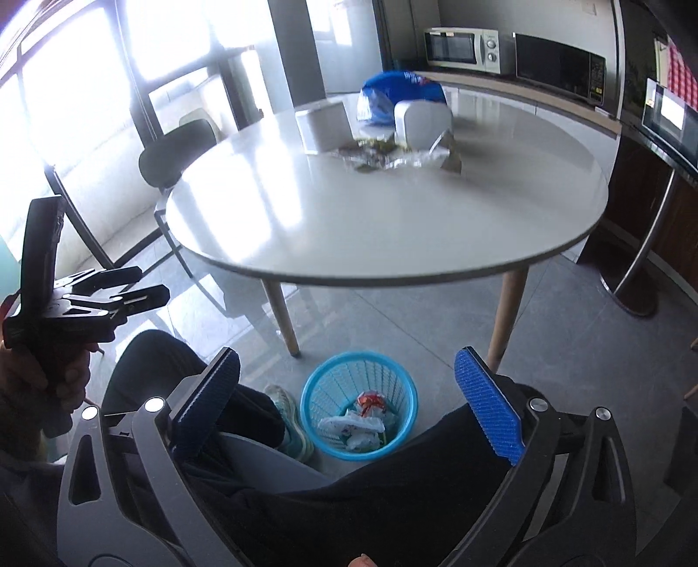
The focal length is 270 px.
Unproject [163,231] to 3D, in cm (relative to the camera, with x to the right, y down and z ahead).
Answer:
(-100.3, -24.2, 119.8)

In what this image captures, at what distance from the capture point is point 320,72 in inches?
55.89

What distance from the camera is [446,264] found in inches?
6.36

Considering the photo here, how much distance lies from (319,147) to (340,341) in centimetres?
76.5

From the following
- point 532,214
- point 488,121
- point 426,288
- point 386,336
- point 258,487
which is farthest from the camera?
point 426,288

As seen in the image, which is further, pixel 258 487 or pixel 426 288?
pixel 426 288

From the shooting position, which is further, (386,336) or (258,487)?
(386,336)

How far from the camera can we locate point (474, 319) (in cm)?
92.2

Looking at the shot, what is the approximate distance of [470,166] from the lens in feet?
0.827

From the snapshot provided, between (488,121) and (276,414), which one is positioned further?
(276,414)

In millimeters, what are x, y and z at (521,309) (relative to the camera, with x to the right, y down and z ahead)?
(690, 131, 900)

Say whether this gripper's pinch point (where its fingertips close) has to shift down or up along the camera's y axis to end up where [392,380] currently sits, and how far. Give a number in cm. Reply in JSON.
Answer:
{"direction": "down", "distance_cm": 23.6}

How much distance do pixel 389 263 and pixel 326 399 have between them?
0.624 m

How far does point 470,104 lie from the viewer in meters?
0.488

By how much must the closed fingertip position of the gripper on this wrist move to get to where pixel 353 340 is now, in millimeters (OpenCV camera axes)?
(18, 197, 828)

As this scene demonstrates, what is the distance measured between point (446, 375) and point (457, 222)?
754mm

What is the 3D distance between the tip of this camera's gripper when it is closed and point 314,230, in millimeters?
110

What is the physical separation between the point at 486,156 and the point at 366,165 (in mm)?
148

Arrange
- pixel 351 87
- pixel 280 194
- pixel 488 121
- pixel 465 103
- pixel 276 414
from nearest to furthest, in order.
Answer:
pixel 280 194 → pixel 488 121 → pixel 465 103 → pixel 276 414 → pixel 351 87

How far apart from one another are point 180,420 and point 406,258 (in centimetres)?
15.1

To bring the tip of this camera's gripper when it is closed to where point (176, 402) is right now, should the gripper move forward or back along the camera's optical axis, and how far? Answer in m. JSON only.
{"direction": "back", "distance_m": 0.056}

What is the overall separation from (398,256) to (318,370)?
52.9 centimetres

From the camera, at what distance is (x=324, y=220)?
21.6 cm

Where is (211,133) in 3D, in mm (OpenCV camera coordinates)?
(-780, -816, 1241)

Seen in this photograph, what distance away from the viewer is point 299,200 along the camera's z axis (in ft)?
0.810

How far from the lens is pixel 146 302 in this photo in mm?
162

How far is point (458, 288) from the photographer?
1029 millimetres
